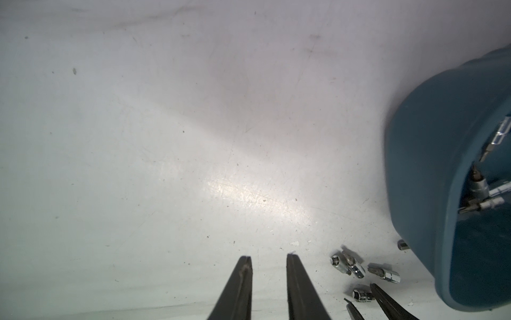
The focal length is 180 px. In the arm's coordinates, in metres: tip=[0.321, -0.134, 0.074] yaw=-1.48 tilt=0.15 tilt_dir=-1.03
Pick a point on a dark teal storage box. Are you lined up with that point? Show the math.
Dark teal storage box: at (446, 120)
Where the gripper would land: (249, 193)
Error right in the image ≈ 0.104 m
Error up in the image ≈ 0.064 m
Image right, in the arm's axes = (cos(yaw), sin(yaw)) = (cos(-1.48), sin(-1.48)) = (0.091, -0.996)
Image up, in the arm's axes = (-sin(yaw), cos(yaw)) = (0.996, 0.091)
Move = error right × image right + error up × image up = 0.104 × (0.091, -0.996) + 0.064 × (0.996, 0.091) = (0.073, -0.098) m
Target = tip + move = (0.321, -0.134) + (0.073, -0.098) = (0.394, -0.232) m
Distance to move = √(0.073² + (-0.098)²) = 0.122 m
Lined up (within 0.02 m)? 0.122 ≥ 0.02, so no
